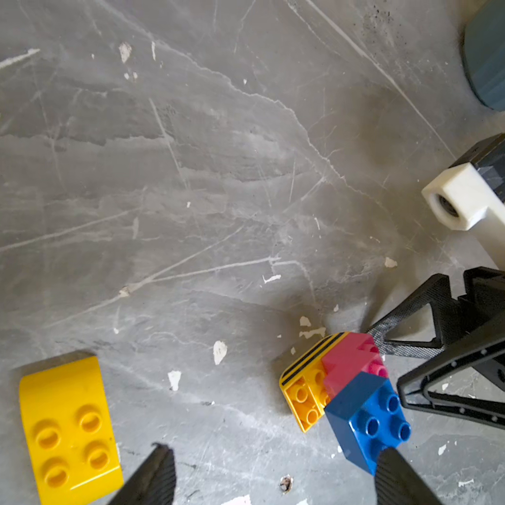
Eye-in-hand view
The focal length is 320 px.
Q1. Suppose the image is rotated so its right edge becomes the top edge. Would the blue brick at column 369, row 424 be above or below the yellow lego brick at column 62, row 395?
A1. above

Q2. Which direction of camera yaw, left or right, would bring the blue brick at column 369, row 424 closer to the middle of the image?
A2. right

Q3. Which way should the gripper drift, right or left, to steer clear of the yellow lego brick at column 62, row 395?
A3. right

